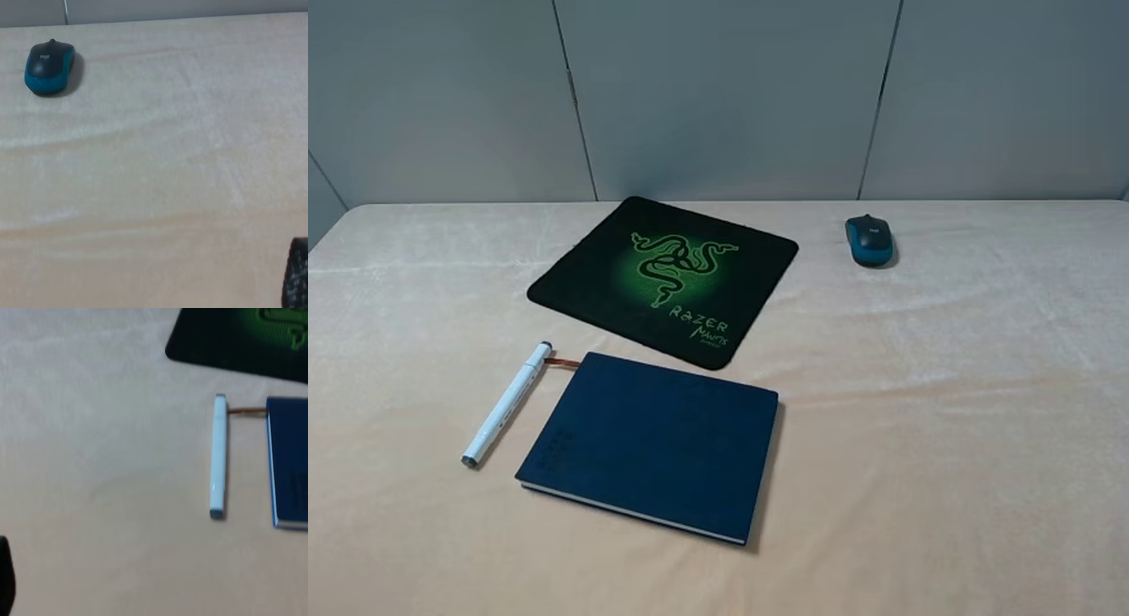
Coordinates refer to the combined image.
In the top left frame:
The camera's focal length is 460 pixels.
**Question:** Does the teal mouse at (49, 65) stretch wider than 2.9 cm?
**Answer:** Yes

**Question:** Compute the depth of the teal mouse at (49, 65) in camera coordinates.
**Answer:** 54.7 cm

